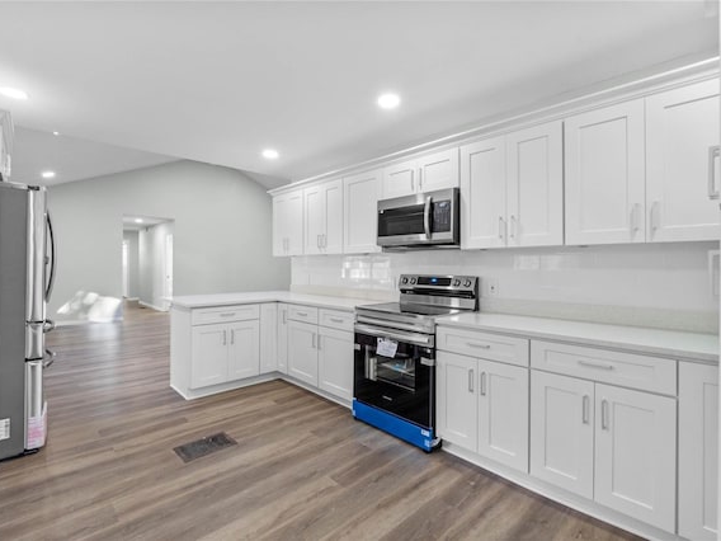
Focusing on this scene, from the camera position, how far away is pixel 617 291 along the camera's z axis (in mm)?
2370

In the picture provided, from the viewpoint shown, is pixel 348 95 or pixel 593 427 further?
pixel 348 95

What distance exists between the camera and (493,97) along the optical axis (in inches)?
106

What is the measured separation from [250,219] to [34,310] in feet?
23.5

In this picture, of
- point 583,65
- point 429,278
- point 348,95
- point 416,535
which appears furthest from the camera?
point 429,278

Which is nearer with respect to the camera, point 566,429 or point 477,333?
point 566,429

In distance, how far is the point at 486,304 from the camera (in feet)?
9.85

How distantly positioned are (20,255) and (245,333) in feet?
6.07

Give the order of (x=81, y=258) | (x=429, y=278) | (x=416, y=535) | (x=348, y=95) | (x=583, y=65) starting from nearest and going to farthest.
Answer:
1. (x=416, y=535)
2. (x=583, y=65)
3. (x=348, y=95)
4. (x=429, y=278)
5. (x=81, y=258)

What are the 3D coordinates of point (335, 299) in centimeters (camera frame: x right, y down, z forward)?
(-26, 30, 412)

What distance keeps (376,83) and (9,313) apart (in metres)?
2.80

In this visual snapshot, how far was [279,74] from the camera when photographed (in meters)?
2.38

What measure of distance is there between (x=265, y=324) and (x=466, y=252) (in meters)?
2.14

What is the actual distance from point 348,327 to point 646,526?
7.12ft

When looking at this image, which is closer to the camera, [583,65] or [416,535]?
[416,535]

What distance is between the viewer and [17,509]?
6.46 ft

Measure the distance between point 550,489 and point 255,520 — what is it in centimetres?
156

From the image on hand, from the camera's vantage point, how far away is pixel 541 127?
2.44m

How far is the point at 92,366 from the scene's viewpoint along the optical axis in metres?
4.72

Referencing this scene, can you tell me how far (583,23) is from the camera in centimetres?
188

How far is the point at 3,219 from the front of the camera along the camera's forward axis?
8.09ft

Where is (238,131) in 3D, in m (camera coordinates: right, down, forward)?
(-1.07, -1.21, 3.37)

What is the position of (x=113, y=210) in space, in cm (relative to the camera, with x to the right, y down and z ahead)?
(-522, -128, 814)
